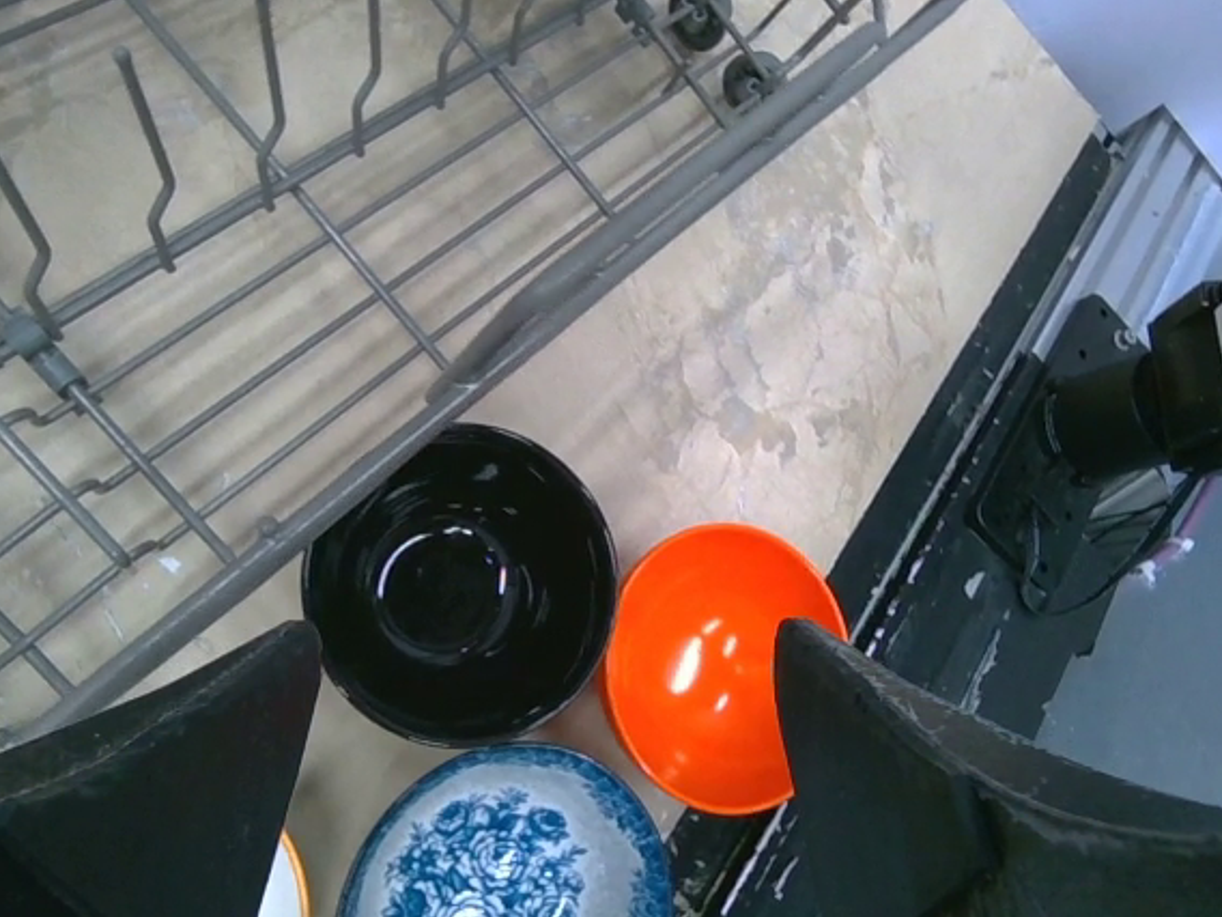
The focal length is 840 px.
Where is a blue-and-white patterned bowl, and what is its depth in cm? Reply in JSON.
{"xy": [510, 883], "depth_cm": 32.3}
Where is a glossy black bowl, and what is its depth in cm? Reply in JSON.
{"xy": [459, 597], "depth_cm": 33.1}
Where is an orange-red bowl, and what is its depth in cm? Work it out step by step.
Position in the image: (706, 597)
Edge pixels: (670, 794), (763, 532)
Apparent size = sqrt((763 - 670)**2 + (794 - 532)**2) = 278 px
Physical size ~ 11.0 cm
Depth = focal length * physical size / apparent size = 840 * 11.0 / 278 = 33.2 cm
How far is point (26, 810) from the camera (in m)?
0.070
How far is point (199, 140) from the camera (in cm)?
33.9
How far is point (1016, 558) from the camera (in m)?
0.464
